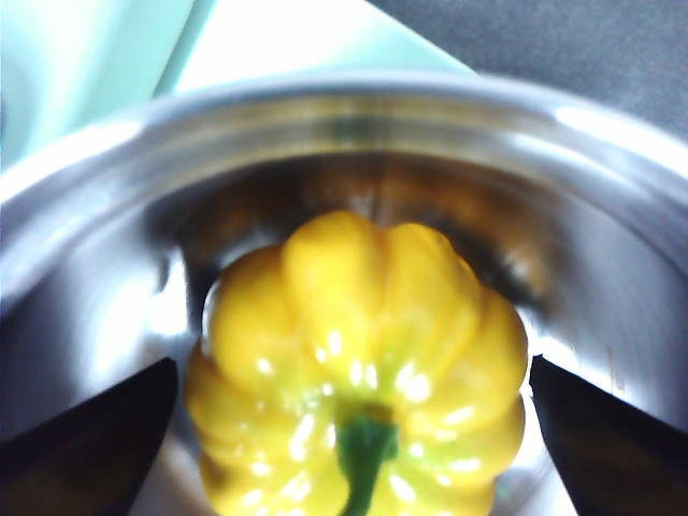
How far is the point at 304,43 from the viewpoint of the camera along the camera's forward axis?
0.577 ft

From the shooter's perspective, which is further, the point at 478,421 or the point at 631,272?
the point at 631,272

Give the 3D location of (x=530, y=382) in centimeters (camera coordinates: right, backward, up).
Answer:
(4.4, -12.0, -3.1)

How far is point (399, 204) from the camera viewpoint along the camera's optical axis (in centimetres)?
15.8

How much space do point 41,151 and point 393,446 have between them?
0.100 metres

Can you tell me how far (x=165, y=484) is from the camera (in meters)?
0.159

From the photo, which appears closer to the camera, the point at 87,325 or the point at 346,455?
the point at 346,455

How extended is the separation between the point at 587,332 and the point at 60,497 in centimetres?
16.0

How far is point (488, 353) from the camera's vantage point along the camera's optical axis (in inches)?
4.03

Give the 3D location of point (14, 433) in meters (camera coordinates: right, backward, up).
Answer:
(-0.102, -0.145, -0.053)

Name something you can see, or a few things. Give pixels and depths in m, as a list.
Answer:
- pumpkin [359,415]: 0.096 m

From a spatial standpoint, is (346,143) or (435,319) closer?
(435,319)

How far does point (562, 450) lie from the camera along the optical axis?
4.17 inches

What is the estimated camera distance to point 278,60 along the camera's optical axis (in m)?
0.176

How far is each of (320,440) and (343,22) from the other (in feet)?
0.471

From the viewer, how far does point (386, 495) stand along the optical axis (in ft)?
0.327

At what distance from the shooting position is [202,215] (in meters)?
0.152

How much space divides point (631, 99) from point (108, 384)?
21.1 centimetres
